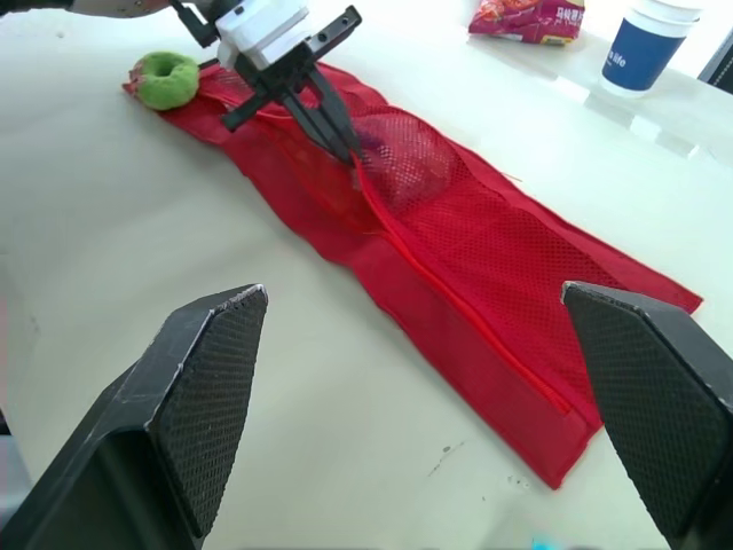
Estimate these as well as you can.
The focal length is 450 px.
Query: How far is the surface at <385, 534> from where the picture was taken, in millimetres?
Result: Depth: 204 millimetres.
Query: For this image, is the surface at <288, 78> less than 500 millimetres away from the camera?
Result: Yes
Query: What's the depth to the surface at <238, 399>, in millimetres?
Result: Estimated at 85 millimetres.
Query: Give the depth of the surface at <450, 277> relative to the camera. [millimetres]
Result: The surface at <450, 277> sits about 299 millimetres away.
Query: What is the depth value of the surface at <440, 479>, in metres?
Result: It's 0.223 metres away.
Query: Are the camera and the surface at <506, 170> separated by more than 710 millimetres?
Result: No
